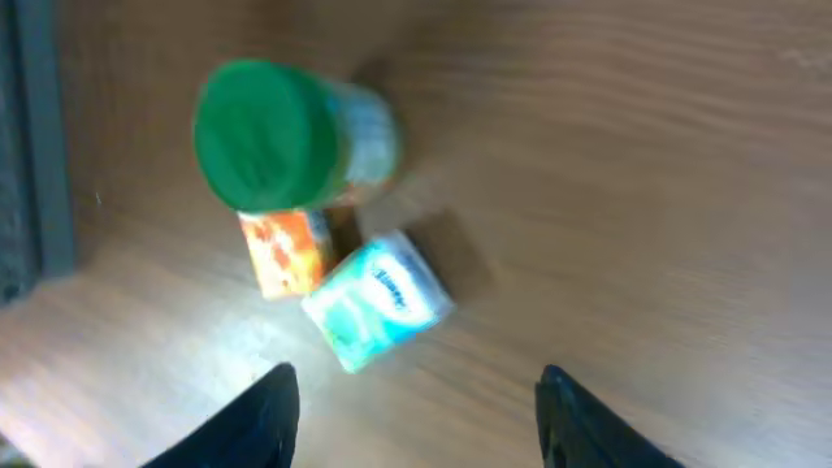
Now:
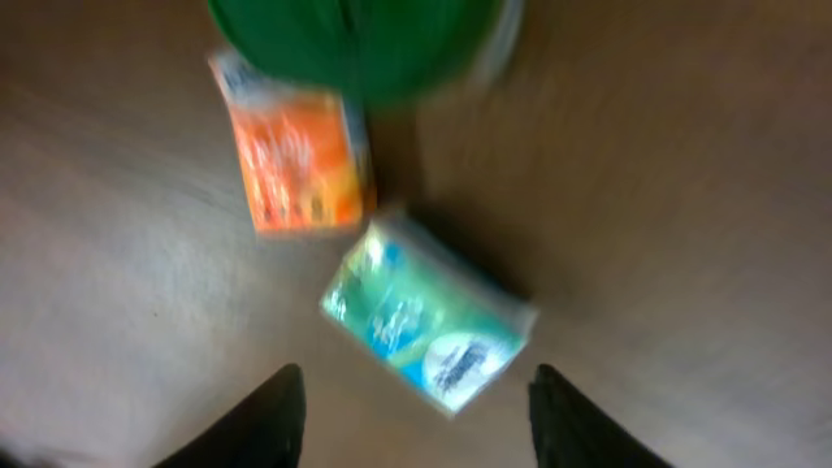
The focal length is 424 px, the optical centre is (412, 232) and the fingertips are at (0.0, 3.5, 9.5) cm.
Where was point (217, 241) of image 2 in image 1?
[250, 309]
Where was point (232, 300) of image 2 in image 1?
[262, 352]
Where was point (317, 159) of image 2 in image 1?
[293, 247]
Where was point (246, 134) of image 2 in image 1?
[252, 238]
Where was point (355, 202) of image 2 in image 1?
[318, 271]
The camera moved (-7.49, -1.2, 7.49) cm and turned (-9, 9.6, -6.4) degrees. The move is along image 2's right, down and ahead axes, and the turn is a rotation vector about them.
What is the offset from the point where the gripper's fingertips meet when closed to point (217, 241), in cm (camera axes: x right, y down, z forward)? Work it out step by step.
Same point in image 1: (250, 309)
Lens distortion: small
With the camera's turn undone = (250, 309) rotated by (9, -9.6, 6.4) degrees = (160, 221)
Disparity in x = 160 - 217 = -57 px
Pixels from centre = 160 - 412 = -252 px
Depth = (focal length × move right - pixels from centre × move ahead) / disparity = (424 × (-7.49) - (-252) × 7.49) / (-57) = (-3175.76 - (-1887.48)) / (-57) = -1288.28 / (-57) = 22.6 cm
Right of the camera = (x - centre x) × depth / focal length = (217 - 412) × 22.6 / 424 = -10.4 cm
Down from the camera = (y - centre y) × depth / focal length = (241 - 232) × 22.6 / 424 = 0.5 cm
From the fingertips = (right, down, depth) - fingertips = (-10.4, 0.5, 22.6) - (0.0, 3.5, 9.5) = (-10.4, -3.0, 13.1) cm
Between the fingers? no
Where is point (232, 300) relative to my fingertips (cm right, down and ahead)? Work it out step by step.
Same point in image 1: (262, 352)
Lens distortion: small
With the camera's turn undone = (262, 352) rotated by (9, -9.6, 6.4) degrees = (172, 267)
Disparity in x = 172 - 232 = -60 px
Pixels from centre = 172 - 412 = -240 px
Depth = (focal length × move right - pixels from centre × move ahead) / disparity = (424 × (-7.49) - (-240) × 7.49) / (-60) = (-3175.76 - (-1797.6)) / (-60) = -1378.16 / (-60) = 23.0 cm
Right of the camera = (x - centre x) × depth / focal length = (232 - 412) × 23.0 / 424 = -9.8 cm
Down from the camera = (y - centre y) × depth / focal length = (300 - 232) × 23.0 / 424 = 3.7 cm
From the fingertips = (right, down, depth) - fingertips = (-9.8, 3.7, 23.0) - (0.0, 3.5, 9.5) = (-9.8, 0.2, 13.5) cm
Between the fingers? no
